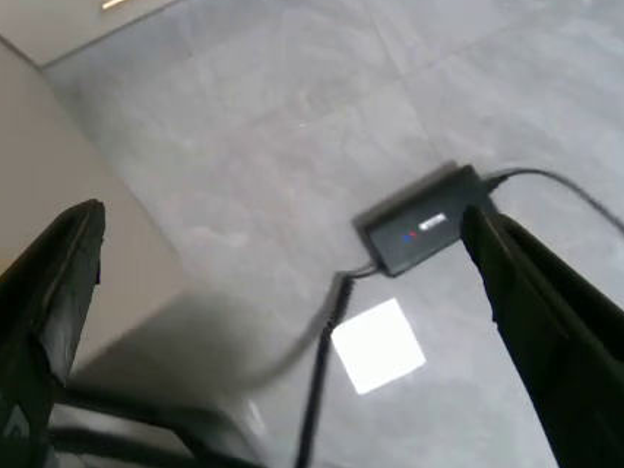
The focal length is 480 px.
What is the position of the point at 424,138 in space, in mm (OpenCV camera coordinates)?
(189, -164, 855)

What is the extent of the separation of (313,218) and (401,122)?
8.89 inches

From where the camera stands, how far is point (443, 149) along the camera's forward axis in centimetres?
86.2

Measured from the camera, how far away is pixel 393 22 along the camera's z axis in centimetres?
85.4

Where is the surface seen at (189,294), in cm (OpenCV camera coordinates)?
(-20.4, 10.0, 77.7)

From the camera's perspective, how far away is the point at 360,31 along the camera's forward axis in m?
0.844

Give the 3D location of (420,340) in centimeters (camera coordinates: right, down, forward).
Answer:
(18.1, 18.2, 85.7)

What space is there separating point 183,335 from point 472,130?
0.607 meters

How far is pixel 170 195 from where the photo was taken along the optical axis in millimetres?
774

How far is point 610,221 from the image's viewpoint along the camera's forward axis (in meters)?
0.929

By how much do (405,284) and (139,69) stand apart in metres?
0.579

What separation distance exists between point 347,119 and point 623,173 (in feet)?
1.665

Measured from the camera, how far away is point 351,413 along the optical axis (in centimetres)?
84.5

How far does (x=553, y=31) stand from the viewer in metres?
0.895

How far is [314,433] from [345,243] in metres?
0.328

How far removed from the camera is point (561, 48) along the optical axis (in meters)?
0.898

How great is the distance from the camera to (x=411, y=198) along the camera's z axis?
0.829 meters

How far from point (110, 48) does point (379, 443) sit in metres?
0.815
